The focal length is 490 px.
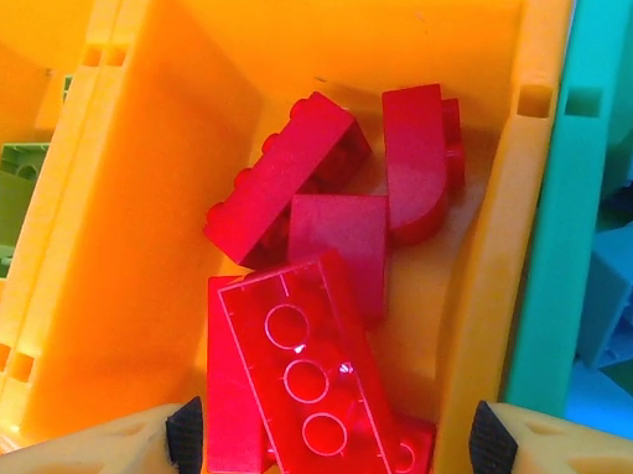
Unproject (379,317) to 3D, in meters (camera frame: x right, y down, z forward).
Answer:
(0.020, 0.025, 0.153)

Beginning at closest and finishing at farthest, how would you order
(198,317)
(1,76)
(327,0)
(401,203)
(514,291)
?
(514,291) → (327,0) → (401,203) → (198,317) → (1,76)

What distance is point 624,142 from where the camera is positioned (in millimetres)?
142

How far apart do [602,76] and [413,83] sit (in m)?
0.069

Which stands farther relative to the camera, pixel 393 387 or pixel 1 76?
pixel 1 76

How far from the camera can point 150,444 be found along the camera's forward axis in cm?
7.3

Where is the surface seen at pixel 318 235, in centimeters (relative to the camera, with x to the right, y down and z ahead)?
(0.1, 0.0, 15.7)

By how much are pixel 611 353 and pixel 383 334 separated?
0.075m

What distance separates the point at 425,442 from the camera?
0.486 ft

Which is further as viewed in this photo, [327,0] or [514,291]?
[327,0]

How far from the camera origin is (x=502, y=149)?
4.14 inches

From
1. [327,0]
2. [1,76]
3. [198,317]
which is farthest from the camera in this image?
[1,76]

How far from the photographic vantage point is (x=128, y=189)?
146 millimetres

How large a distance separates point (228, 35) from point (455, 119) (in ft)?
0.257

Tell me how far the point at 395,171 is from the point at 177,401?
12.3 cm

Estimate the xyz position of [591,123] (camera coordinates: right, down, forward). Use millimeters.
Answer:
(57, -24, 99)

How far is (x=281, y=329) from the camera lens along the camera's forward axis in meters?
0.145

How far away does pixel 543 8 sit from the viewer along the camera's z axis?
108 millimetres

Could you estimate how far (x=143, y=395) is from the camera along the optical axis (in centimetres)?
17.1

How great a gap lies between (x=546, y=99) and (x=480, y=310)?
0.048 m

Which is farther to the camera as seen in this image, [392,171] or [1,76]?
[1,76]

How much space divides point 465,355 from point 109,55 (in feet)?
0.410

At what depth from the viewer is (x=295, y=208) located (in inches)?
6.32
